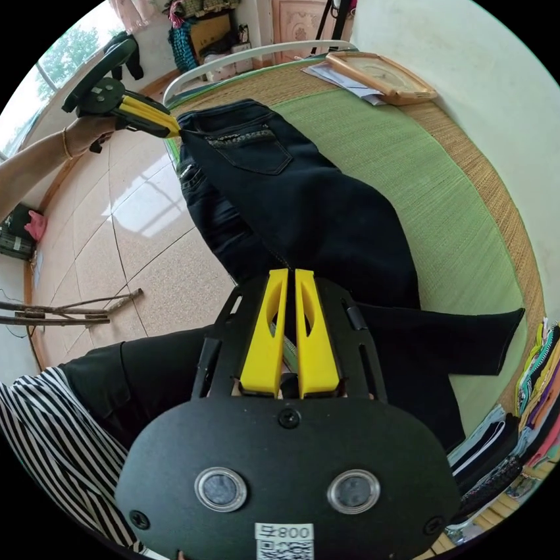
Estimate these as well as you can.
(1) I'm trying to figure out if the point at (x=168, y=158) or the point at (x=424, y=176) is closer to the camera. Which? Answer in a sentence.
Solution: From the camera's viewpoint, the closer of the point at (x=168, y=158) and the point at (x=424, y=176) is the point at (x=424, y=176).
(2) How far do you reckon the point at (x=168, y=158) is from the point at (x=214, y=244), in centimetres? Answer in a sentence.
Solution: Between the point at (x=168, y=158) and the point at (x=214, y=244), the distance is 153.5 cm.
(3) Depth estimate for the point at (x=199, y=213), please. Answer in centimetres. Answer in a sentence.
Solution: The estimated depth of the point at (x=199, y=213) from the camera is 39.9 cm.
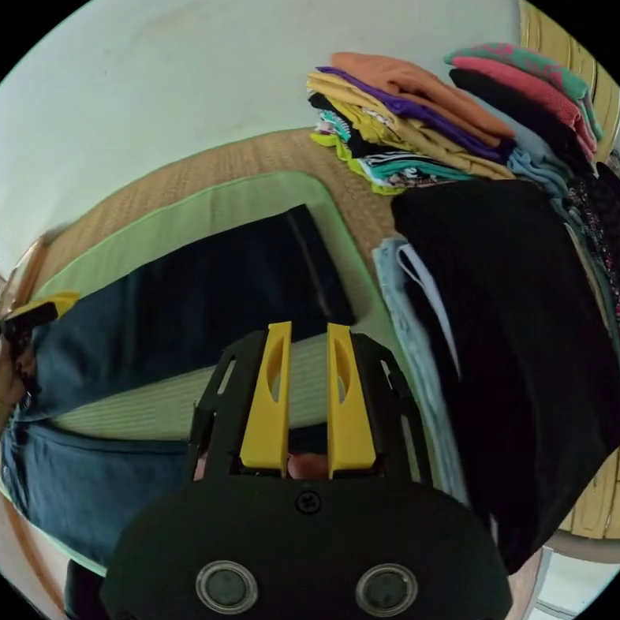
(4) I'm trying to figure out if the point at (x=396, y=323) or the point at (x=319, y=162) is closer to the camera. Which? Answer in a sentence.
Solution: From the camera's viewpoint, the closer of the point at (x=396, y=323) and the point at (x=319, y=162) is the point at (x=396, y=323).
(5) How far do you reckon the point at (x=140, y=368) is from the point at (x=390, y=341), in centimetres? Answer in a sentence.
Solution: Between the point at (x=140, y=368) and the point at (x=390, y=341), the distance is 36.9 cm.
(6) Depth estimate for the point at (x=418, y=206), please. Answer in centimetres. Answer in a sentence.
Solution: The estimated depth of the point at (x=418, y=206) from the camera is 16.6 cm.
